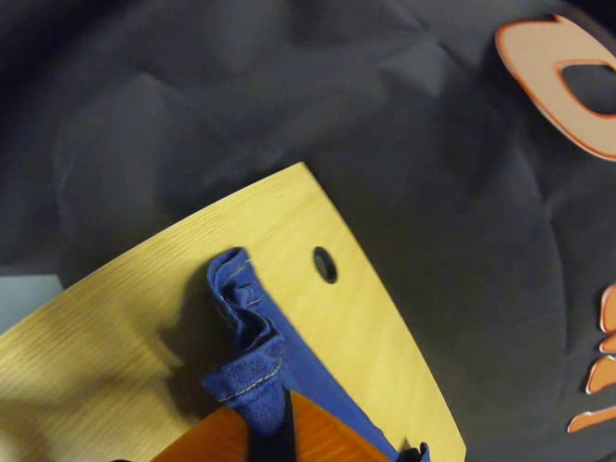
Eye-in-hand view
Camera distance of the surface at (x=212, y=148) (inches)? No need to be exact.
About 16 in.
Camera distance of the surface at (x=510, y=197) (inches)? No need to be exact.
About 14 in.
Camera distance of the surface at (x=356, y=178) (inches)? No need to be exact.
About 18 in.
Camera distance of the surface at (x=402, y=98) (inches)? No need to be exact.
About 14 in.
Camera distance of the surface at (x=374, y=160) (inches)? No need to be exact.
About 17 in.
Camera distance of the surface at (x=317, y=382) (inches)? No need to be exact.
About 10 in.
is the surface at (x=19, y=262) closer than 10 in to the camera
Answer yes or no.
No.
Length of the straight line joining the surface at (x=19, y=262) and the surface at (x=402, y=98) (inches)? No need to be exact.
About 32 in.
